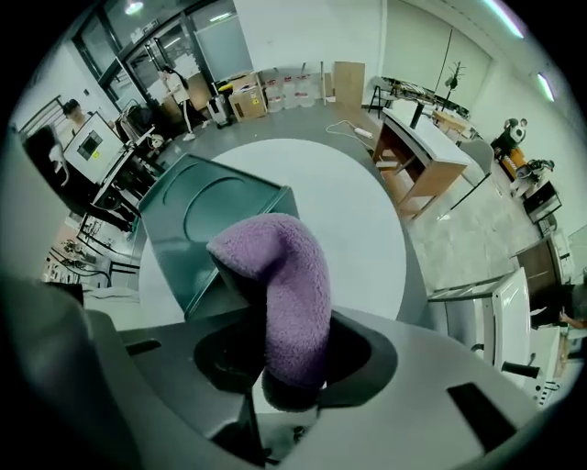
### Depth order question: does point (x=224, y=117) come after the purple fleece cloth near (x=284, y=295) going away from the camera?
yes

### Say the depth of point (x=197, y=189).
The depth is 15.1 centimeters.

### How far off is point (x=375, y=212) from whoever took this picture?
17.7 centimeters or so.

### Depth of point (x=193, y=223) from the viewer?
Point (x=193, y=223) sits about 12.9 centimeters away.

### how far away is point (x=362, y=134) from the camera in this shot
Approximately 141.3 centimeters.

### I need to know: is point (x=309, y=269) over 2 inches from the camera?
yes

